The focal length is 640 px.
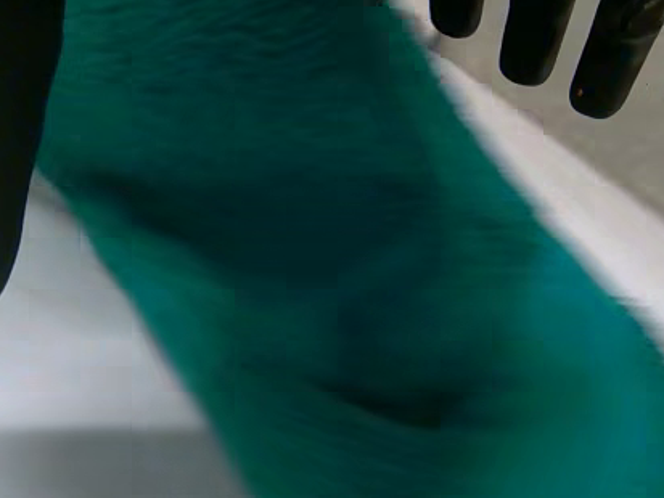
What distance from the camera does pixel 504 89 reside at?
0.782 metres

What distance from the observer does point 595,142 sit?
0.670 metres

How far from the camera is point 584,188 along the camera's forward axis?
1.849 feet

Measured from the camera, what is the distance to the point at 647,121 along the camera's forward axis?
625mm

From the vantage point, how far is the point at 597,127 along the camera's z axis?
66.9cm

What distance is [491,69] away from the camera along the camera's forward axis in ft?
2.626

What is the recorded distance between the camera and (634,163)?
0.633m
